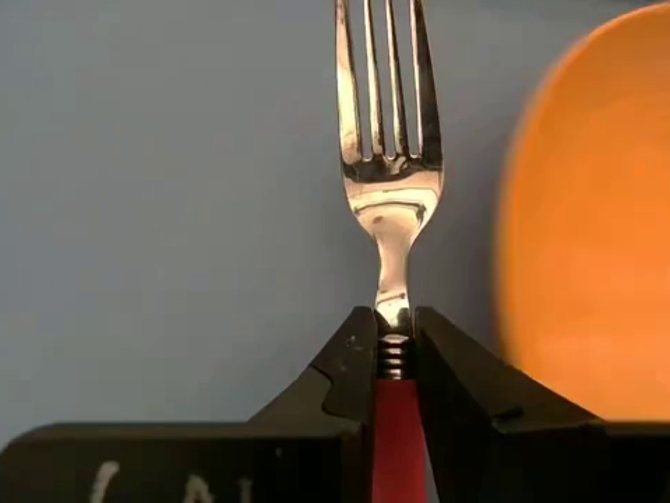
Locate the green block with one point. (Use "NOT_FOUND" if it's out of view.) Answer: NOT_FOUND
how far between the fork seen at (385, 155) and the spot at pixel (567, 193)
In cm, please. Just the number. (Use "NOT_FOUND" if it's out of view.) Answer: 7.6
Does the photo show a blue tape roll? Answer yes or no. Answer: No.
